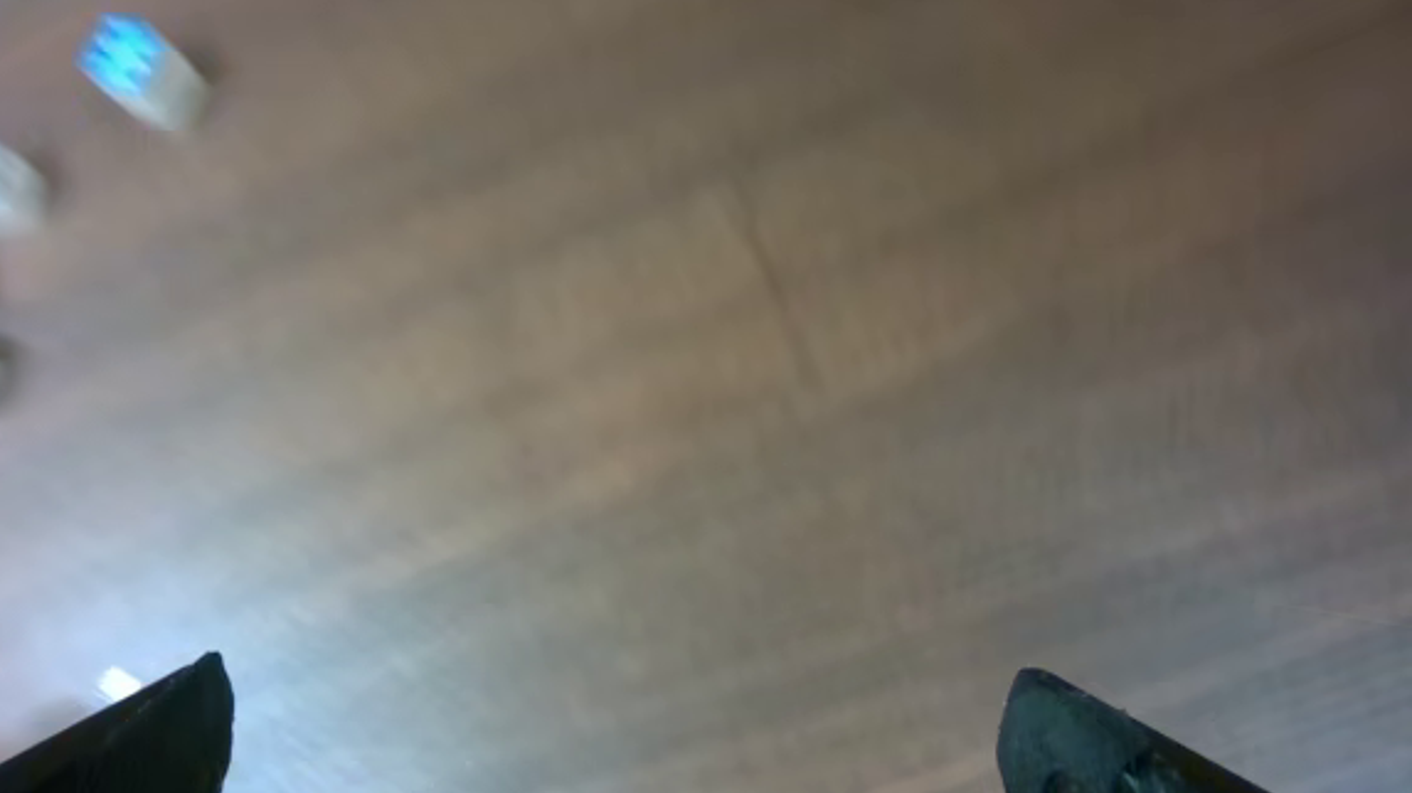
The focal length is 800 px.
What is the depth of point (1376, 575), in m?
0.234
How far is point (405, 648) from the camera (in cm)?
28.7
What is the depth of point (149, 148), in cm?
39.0
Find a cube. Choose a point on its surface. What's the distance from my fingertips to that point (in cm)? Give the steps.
Where the fingertips would meet: pixel (614, 707), depth ≈ 9.5 cm
Cube: pixel (134, 62), depth ≈ 36.7 cm
Ahead = object depth - fingertip depth = 36.7 - 9.5 = 27.2 cm
Right of the fingertips ≈ -22.3 cm
Down from the fingertips ≈ -19.8 cm
Straight-line distance = √(ahead² + right² + down²) = √(27.2² + (-22.3)² + (-19.8)²) = 40.4 cm
